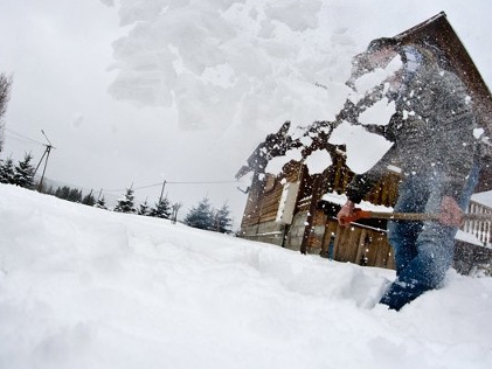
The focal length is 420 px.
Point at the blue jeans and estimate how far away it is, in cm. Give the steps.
Pixel: (422, 237)
Opposite edges: (397, 310), (439, 175)
Size in the image = √((439 - 397)² + (310 - 175)²) = 141 px
Real size ≈ 70.9 cm
Distance = focal length · real size / size in the image = 420 · 70.9 / 141 = 211.2 cm
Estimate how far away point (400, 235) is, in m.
2.40
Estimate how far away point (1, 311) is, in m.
1.10
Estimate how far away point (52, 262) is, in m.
1.27
